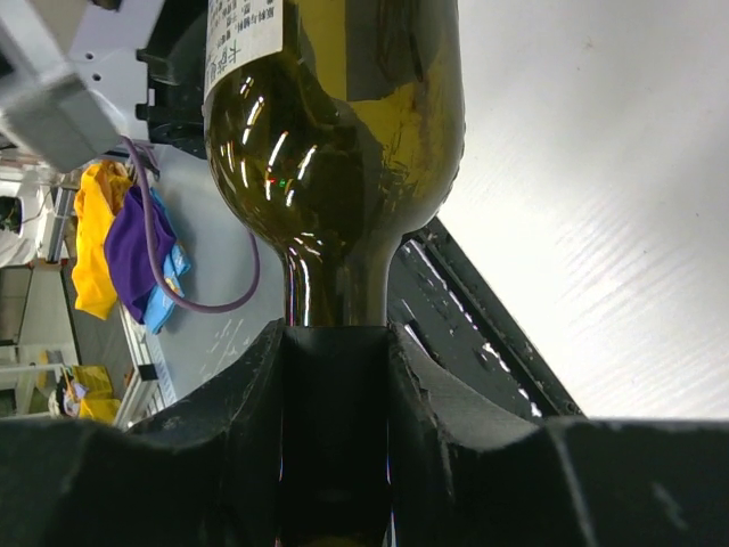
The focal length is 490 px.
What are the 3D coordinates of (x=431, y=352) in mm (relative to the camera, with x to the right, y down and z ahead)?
(49, 59, 371)

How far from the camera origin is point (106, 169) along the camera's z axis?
79.7 cm

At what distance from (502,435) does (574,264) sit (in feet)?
0.827

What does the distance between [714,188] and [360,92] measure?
0.717 feet

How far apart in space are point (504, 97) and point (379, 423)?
10.89 inches

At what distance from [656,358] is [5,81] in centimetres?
29.6

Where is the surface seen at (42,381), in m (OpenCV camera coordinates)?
(-2.905, 0.973, 4.278)

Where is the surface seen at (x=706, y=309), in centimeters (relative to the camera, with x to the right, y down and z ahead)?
(16.8, 1.8, 24.8)

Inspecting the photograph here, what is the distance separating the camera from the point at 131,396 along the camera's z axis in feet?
2.500

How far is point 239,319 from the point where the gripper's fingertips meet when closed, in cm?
44.6

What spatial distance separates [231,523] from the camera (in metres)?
0.073

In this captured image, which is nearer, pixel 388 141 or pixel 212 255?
pixel 388 141

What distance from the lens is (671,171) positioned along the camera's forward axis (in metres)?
0.260

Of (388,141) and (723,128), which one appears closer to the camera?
(388,141)

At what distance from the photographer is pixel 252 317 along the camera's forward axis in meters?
0.552

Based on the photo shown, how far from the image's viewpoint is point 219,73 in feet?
0.391

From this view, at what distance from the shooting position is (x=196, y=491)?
0.056 m

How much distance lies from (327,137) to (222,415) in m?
0.065

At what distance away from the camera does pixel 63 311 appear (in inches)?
171.90

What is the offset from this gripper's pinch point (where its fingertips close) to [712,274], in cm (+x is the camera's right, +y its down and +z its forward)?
(17.8, -1.7, 9.8)

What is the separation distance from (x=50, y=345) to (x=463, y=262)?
508.6 cm

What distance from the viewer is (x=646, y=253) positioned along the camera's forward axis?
0.878ft

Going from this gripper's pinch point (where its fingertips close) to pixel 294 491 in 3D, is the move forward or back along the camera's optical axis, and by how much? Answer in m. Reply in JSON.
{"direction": "back", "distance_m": 0.034}

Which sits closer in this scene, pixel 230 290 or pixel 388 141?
pixel 388 141

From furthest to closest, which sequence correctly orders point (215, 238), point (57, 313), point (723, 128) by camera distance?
1. point (57, 313)
2. point (215, 238)
3. point (723, 128)

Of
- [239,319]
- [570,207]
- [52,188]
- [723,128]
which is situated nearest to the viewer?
[723,128]

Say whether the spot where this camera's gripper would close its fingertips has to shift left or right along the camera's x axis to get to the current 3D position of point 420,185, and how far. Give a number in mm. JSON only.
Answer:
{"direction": "right", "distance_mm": 22}
